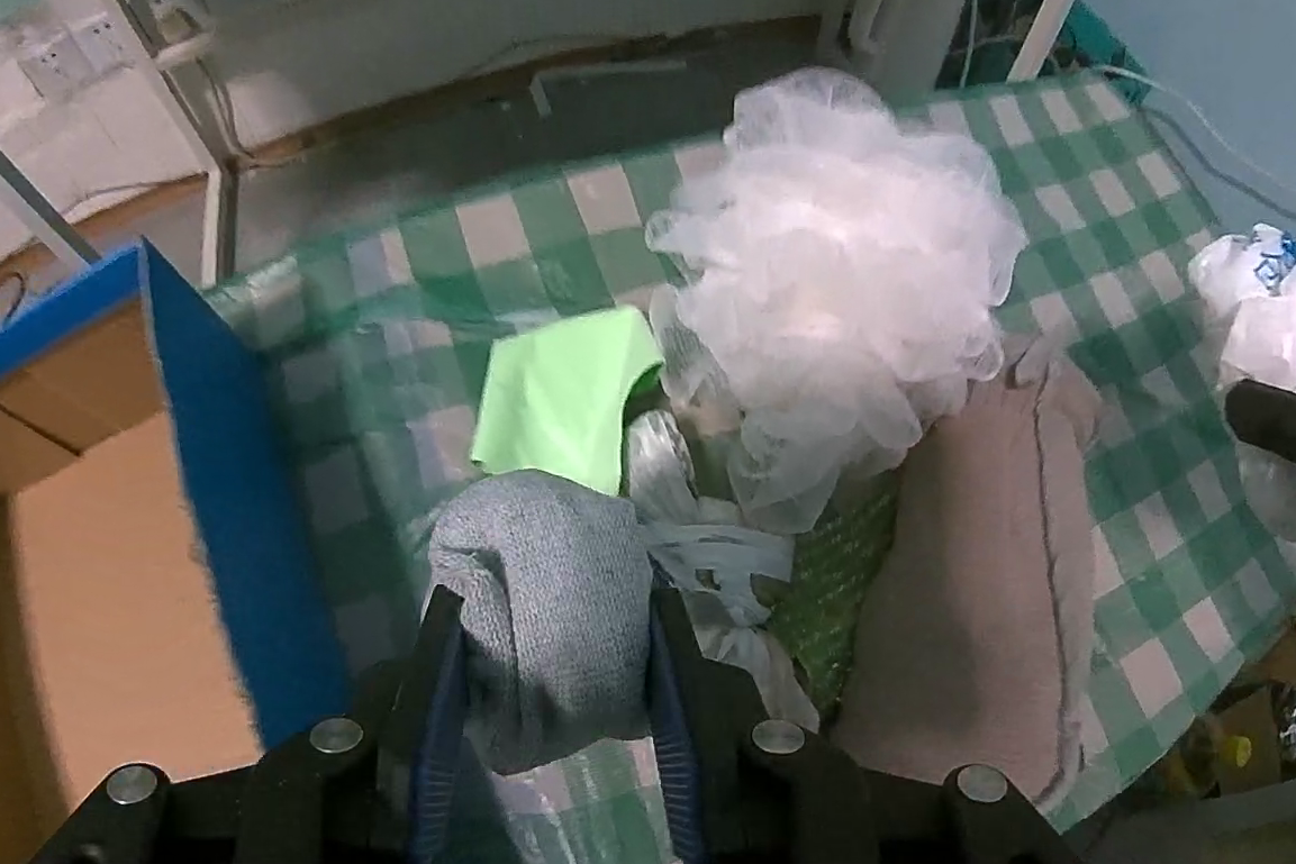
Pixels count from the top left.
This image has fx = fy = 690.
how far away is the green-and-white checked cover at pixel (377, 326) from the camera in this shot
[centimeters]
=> Around 32 cm
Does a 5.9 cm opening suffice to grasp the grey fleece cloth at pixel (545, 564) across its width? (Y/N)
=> Y
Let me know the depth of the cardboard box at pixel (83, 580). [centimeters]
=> Around 30 cm
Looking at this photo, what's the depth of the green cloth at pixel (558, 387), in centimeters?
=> Around 29 cm
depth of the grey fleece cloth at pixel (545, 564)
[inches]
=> Around 4 in
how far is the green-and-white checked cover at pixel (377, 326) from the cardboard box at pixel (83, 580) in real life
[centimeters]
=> Around 21 cm
